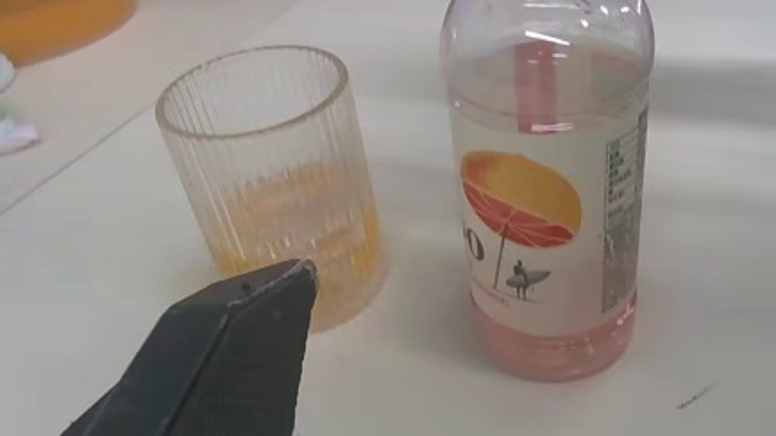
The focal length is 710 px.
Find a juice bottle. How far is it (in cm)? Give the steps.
Pixel: (549, 34)
Opposite edges: (447, 80), (648, 80)
Span in pixels = 648 - 447 = 201 px
Physical span ~ 5.6 cm
Depth = focal length * physical span / span in pixels = 710 * 5.6 / 201 = 19.8 cm
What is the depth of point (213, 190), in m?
0.244
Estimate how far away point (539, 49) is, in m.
0.185
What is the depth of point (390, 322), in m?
0.281
